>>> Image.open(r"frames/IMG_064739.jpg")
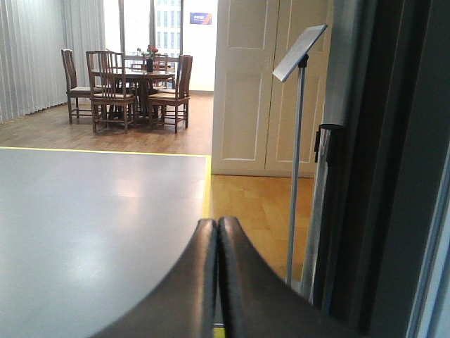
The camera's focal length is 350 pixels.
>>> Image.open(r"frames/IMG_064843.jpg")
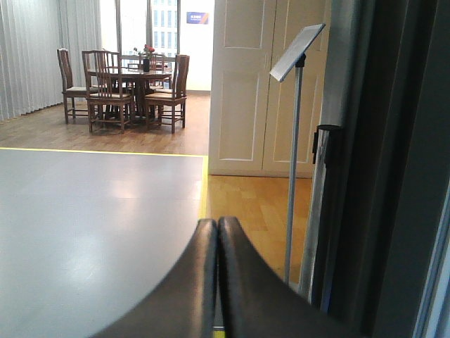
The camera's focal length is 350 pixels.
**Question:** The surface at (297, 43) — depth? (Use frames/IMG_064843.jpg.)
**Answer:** 3.8 ft

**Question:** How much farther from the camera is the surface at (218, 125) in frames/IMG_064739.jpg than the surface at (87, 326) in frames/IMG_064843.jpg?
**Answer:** 5.0 ft

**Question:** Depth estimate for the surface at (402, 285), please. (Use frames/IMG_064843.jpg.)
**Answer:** 1.1 ft

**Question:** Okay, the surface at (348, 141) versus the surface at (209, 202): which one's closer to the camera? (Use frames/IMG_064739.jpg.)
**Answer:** The surface at (348, 141)

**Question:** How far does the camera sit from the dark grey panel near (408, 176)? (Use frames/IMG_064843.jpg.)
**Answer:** 1.0 ft

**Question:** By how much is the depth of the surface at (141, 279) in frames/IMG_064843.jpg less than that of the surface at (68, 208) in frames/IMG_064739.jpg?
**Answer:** 2.2 ft

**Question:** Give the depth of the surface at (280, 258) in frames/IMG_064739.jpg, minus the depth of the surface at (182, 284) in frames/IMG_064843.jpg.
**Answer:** 5.8 ft

